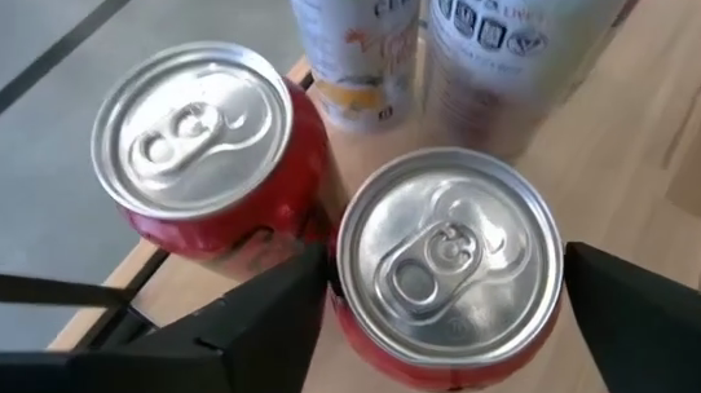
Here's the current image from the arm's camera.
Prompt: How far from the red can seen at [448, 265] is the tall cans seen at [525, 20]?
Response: The distance separating the tall cans and the red can is roughly 2.5 inches.

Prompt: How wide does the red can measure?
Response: To fit around the red can, the fingers should spread 2.0 inches.

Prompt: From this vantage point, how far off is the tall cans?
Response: Seen from the camera, the tall cans lie at a depth of 4.1 inches.

